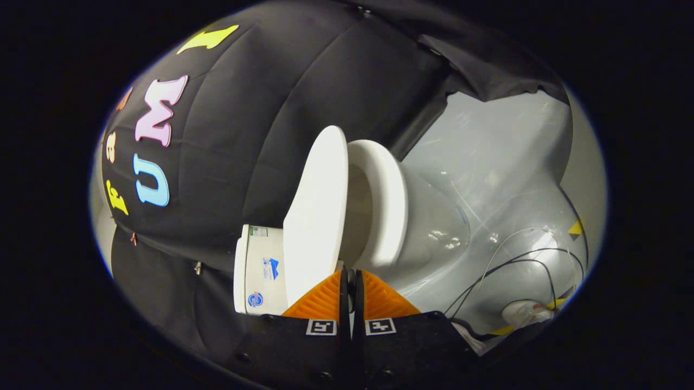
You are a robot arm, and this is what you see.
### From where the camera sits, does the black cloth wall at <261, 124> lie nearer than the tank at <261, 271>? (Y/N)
N

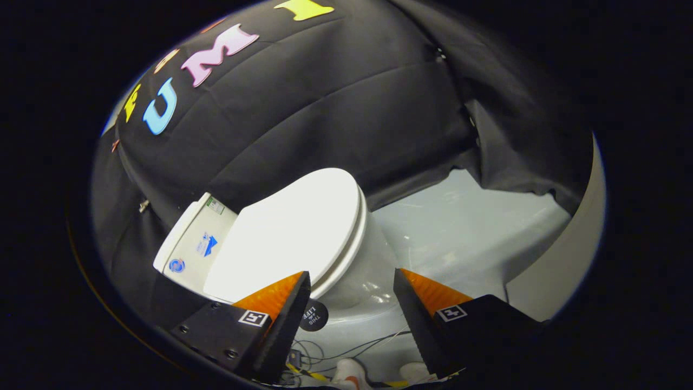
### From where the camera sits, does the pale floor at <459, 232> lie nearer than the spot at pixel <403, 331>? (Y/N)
N

